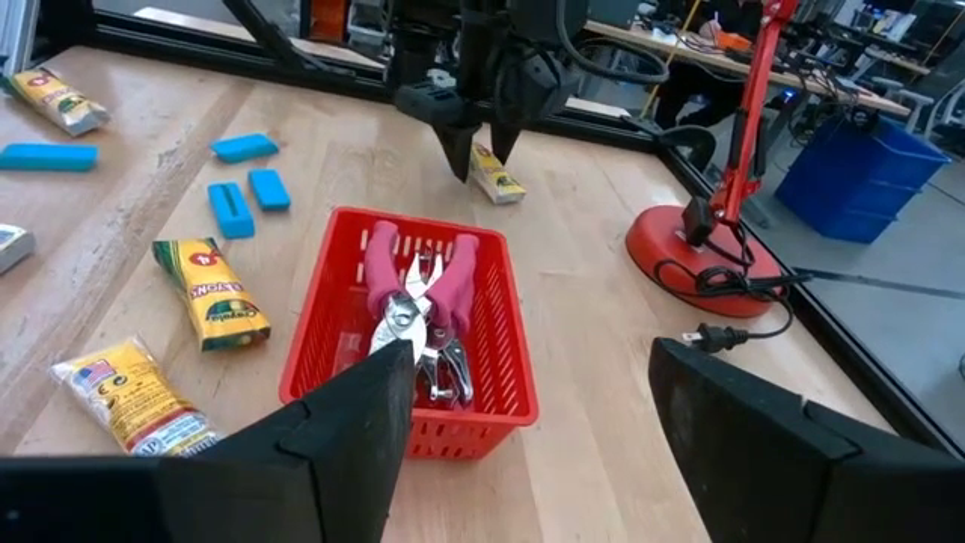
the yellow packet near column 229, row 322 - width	1.2 in
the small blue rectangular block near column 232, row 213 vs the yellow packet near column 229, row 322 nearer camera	The yellow packet
